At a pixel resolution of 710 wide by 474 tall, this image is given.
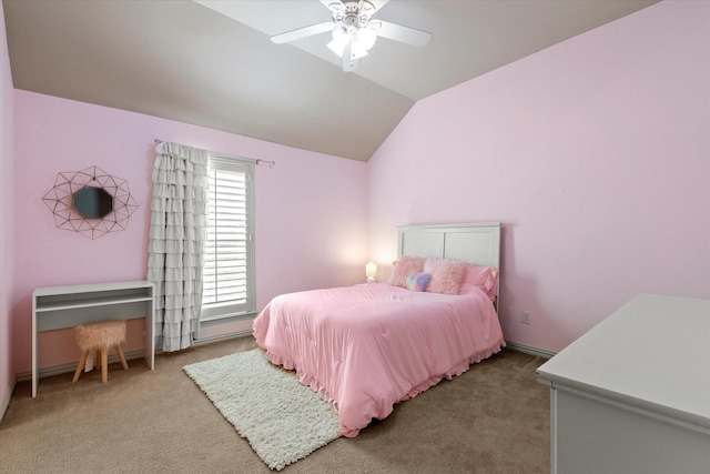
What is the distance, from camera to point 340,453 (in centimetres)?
179

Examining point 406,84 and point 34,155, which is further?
point 406,84

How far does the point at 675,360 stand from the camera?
872mm

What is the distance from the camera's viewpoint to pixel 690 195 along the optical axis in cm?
241

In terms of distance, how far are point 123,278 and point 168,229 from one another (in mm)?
628

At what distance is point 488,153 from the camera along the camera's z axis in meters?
3.58

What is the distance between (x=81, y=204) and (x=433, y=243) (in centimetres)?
370

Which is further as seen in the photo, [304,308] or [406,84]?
[406,84]

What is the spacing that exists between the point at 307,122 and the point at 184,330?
2817 mm

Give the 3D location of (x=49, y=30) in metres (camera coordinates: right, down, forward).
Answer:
(-2.32, -1.57, 2.40)

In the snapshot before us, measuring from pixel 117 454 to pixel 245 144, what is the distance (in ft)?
10.5

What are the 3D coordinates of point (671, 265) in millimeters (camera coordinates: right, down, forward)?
(2487, 227, 2482)

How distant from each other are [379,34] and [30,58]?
2790 mm

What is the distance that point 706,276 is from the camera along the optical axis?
2348 millimetres

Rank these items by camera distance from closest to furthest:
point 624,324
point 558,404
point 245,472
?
point 558,404 → point 624,324 → point 245,472

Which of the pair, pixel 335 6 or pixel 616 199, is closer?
pixel 335 6

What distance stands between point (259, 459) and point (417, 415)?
3.39 feet

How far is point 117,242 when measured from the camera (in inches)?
122

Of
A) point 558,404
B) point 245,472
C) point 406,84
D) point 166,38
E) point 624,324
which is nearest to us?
point 558,404

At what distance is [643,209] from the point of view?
2602 millimetres

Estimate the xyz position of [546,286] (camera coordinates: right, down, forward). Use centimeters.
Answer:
(191, 50, 316)

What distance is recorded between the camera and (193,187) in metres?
3.39

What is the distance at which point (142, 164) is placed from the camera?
10.6 ft
